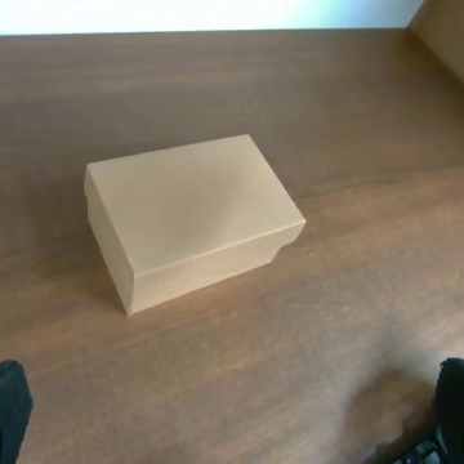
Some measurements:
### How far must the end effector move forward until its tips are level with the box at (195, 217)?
12.3 inches.

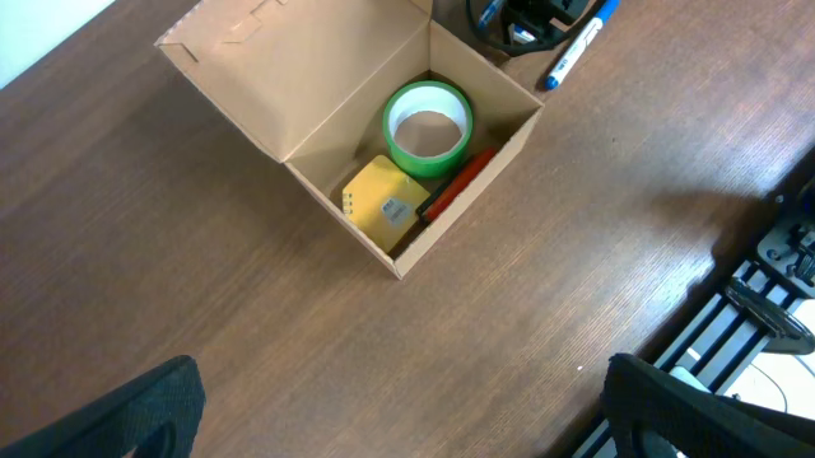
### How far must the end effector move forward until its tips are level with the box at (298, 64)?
13.1 inches.

